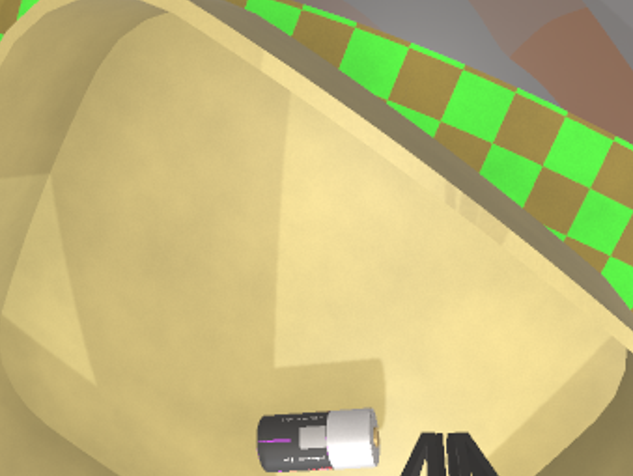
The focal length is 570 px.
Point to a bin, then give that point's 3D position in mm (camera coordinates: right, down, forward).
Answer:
(239,295), at (-32, 24, 238)

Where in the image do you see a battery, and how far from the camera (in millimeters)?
[318, 441], 226 millimeters

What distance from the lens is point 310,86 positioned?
0.142 meters

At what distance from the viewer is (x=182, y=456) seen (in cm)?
27.3

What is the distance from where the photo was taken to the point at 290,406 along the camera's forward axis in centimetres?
25.1

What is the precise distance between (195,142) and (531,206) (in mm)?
133

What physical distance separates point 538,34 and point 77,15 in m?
0.158

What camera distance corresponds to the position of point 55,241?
24.7 cm

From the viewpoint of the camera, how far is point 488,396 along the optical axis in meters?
0.232

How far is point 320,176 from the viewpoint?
0.217 meters

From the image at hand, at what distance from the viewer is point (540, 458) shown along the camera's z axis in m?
0.237

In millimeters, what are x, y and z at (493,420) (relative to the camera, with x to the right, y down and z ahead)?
(78, 81, 235)

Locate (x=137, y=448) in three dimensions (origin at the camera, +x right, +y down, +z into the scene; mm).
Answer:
(-98, 107, 277)

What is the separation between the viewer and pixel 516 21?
189 millimetres
